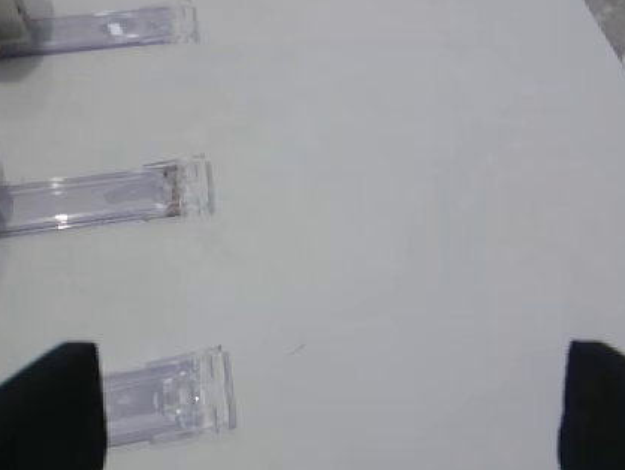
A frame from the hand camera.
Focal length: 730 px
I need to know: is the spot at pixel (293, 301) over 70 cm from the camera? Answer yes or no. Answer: no
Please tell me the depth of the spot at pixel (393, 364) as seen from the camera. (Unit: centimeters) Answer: 34.7 cm
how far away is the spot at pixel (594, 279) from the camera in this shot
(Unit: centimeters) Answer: 37.2 cm
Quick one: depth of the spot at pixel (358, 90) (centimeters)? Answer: 45.9 cm
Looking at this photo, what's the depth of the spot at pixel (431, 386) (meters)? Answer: 0.339 m
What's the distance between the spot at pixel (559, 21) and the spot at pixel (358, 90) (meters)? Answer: 0.152 m
